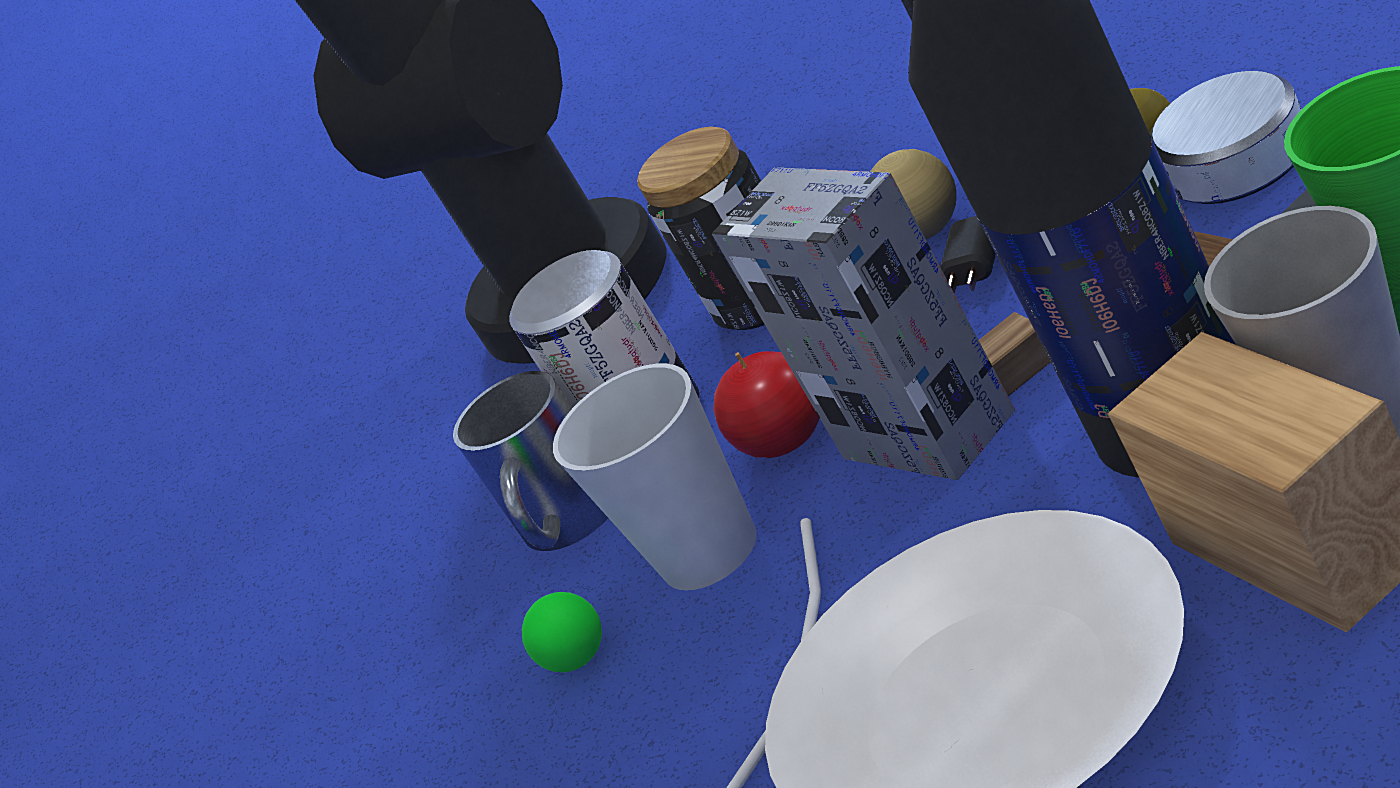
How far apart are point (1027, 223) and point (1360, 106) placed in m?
0.19

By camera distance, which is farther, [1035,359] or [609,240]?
[609,240]

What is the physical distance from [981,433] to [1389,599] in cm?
27.1

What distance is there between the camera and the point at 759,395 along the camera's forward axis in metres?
1.23

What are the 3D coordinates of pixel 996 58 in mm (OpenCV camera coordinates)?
(129, -146, 973)

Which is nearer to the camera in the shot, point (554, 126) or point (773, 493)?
point (773, 493)

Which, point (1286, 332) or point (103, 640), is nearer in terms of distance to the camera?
point (1286, 332)

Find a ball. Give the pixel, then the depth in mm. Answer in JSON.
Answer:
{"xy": [561, 632], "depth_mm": 1177}

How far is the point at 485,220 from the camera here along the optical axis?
4.775 feet

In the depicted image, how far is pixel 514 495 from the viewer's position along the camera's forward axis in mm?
1245

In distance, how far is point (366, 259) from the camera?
175.6cm

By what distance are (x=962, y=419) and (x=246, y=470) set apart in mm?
611

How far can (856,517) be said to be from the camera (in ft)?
3.90

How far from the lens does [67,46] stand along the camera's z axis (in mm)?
2652

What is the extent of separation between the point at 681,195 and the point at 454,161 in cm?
17.8

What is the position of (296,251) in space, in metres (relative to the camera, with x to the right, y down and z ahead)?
(-0.331, -0.117, 1.836)

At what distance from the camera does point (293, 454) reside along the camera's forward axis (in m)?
1.56

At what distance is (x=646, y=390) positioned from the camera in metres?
1.21

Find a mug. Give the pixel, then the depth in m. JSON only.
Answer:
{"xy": [527, 460], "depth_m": 1.268}
